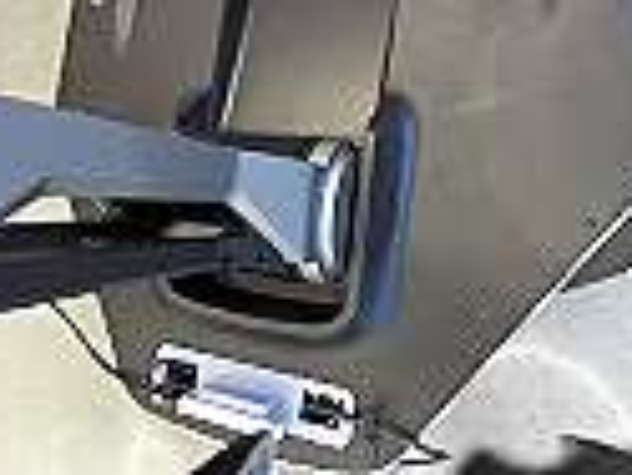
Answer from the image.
Input: So which is further, pixel [558, 346] or pixel [462, 159]?
Output: pixel [558, 346]
Input: So which is further, pixel [255, 376] or pixel [482, 320]?
Output: pixel [255, 376]
Input: So which is further, pixel [417, 275] or pixel [37, 391]?
Output: pixel [37, 391]
Input: Estimate how far from the lens pixel [361, 386] is. Answer in centimeters. Digits only.
Output: 39.8
